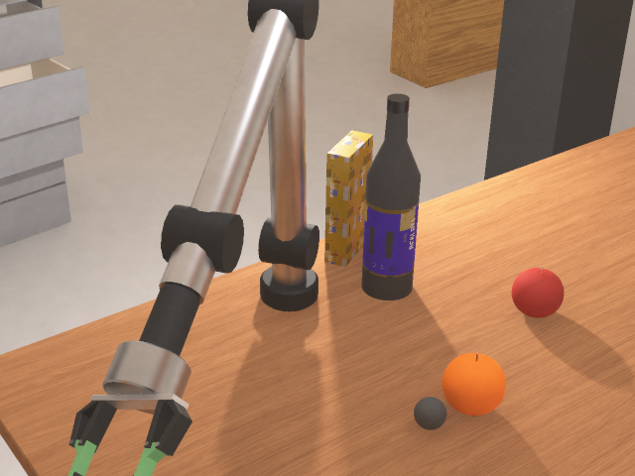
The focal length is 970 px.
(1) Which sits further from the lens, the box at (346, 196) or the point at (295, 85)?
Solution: the box at (346, 196)
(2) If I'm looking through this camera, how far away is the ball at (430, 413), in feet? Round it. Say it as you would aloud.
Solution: four feet
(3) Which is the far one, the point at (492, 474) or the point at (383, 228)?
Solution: the point at (383, 228)
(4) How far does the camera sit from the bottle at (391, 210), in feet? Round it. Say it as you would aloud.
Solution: four feet
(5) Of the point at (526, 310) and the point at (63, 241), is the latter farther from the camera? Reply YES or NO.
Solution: YES
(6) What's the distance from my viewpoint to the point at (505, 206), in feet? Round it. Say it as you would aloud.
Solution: six feet
